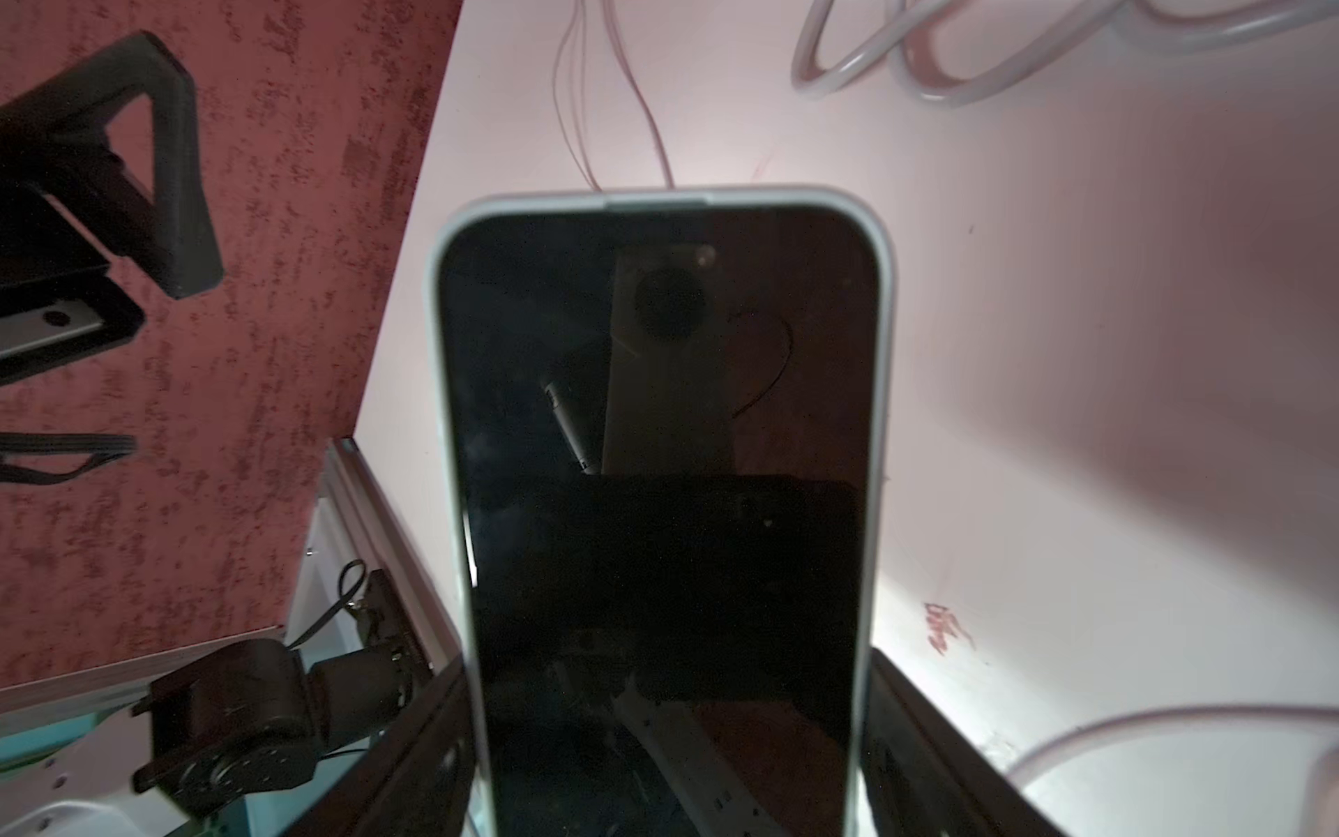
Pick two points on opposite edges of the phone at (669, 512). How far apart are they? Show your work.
Actual span ≈ 7.1 cm
Edge pixels: (444, 512), (877, 512)
Apparent span = 877 − 444 = 433 px
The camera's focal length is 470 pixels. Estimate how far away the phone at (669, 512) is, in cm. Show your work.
Depth = focal length × actual span ÷ apparent span = 470 × 7.1 ÷ 433 = 7.7 cm
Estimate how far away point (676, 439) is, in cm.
7.5
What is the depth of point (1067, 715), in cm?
14.1
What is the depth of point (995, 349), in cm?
15.8
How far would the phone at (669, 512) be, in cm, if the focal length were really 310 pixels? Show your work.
Depth = focal length × actual span ÷ apparent span = 310 × 7.1 ÷ 433 = 5.1 cm
